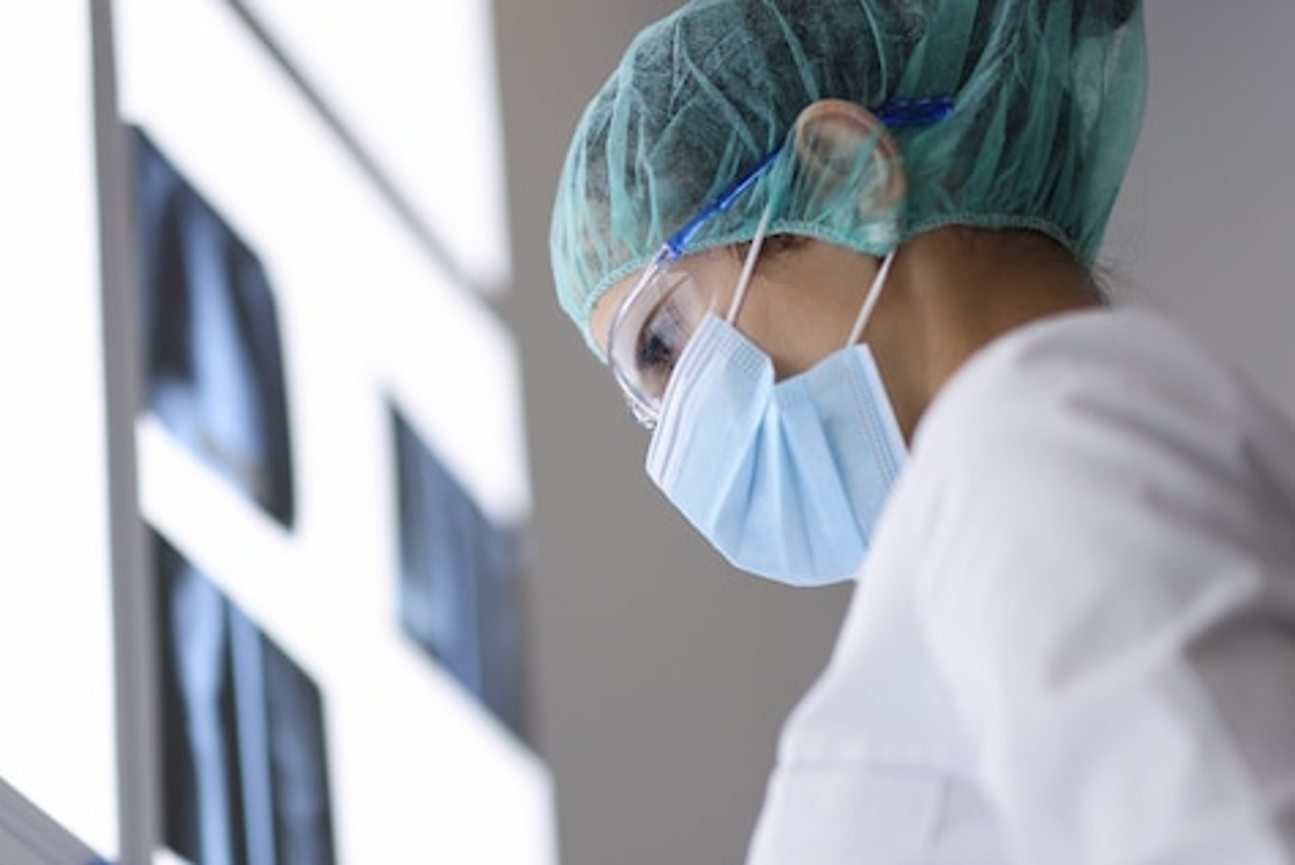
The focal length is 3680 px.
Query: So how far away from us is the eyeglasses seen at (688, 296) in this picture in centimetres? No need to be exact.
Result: It's roughly 159 cm from the lens.
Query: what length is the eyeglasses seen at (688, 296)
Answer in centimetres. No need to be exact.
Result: Around 19 cm, longest side.
